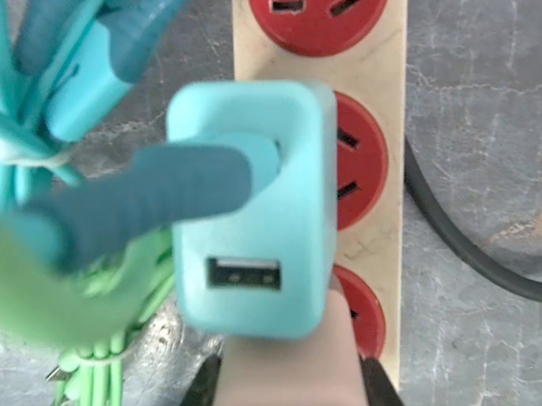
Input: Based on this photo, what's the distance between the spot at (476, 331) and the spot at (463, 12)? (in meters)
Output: approx. 0.116 meters
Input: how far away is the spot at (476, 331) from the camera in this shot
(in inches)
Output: approx. 6.6 inches
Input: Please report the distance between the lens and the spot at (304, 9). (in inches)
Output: approx. 3.8 inches
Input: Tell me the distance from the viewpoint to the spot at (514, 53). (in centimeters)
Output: approx. 14.0 centimeters
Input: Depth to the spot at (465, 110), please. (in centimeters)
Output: approx. 14.4 centimeters
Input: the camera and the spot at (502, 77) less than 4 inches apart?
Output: no
